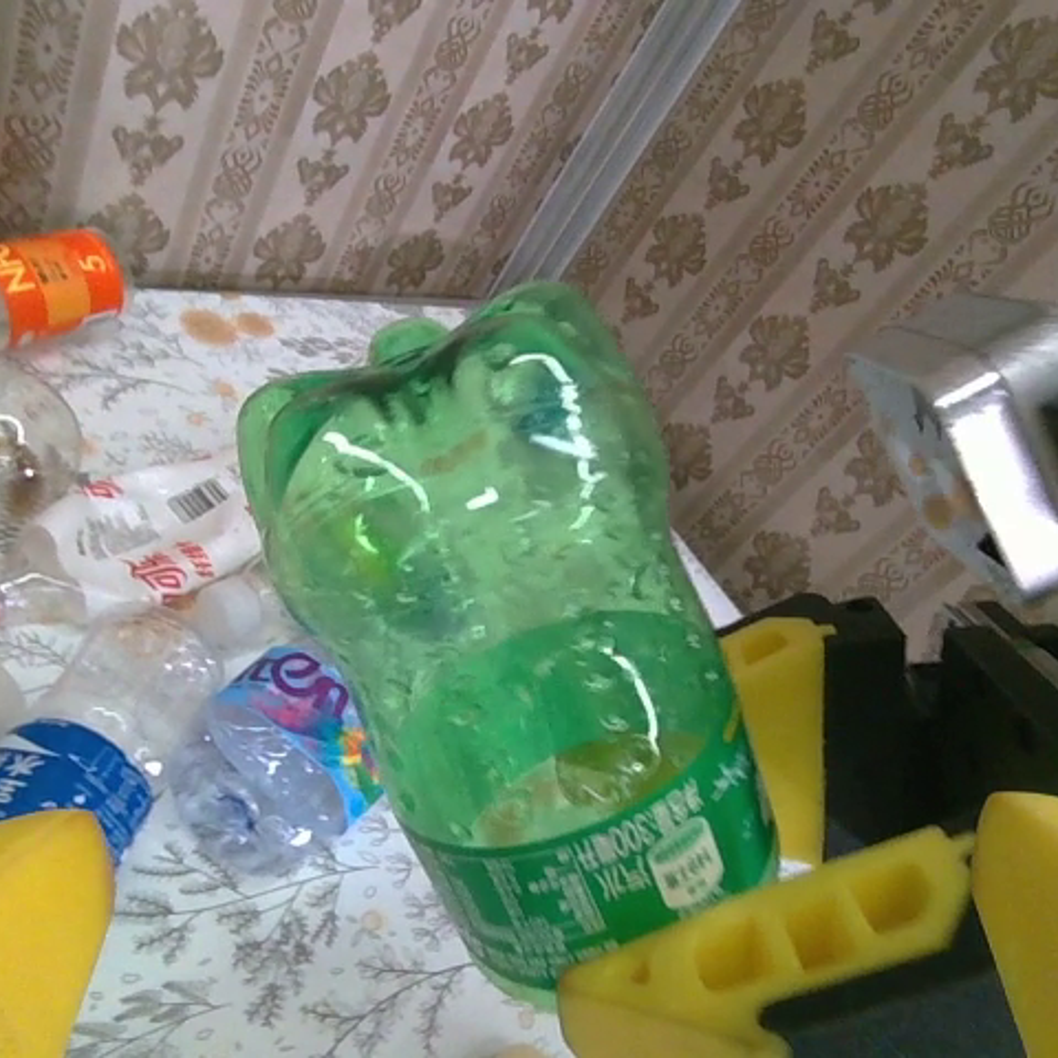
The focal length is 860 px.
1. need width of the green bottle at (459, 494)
5.2 cm or so.
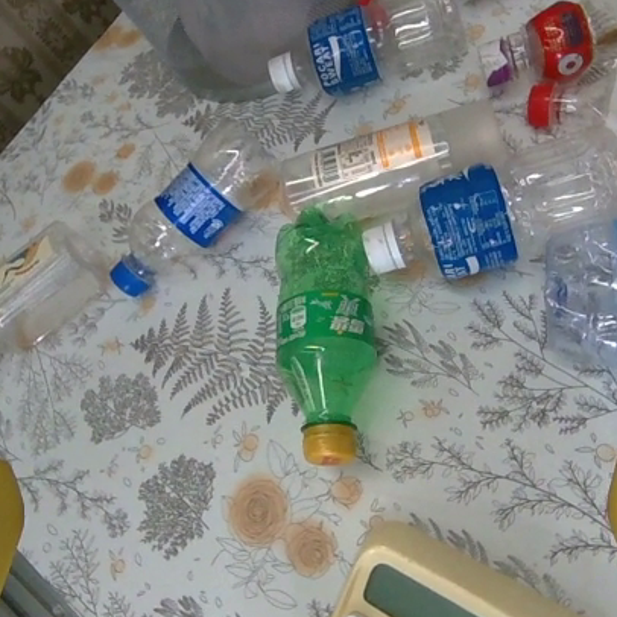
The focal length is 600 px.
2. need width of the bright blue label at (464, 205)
4.6 cm or so.
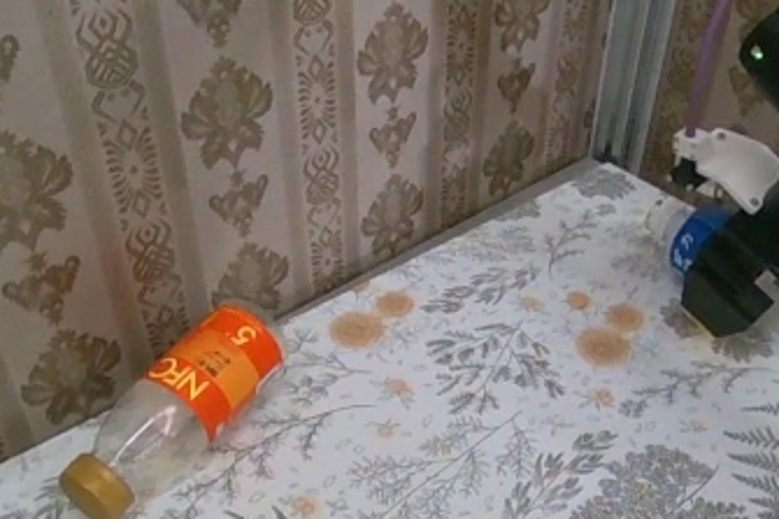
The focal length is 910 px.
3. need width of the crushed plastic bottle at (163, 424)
5.5 cm or so.
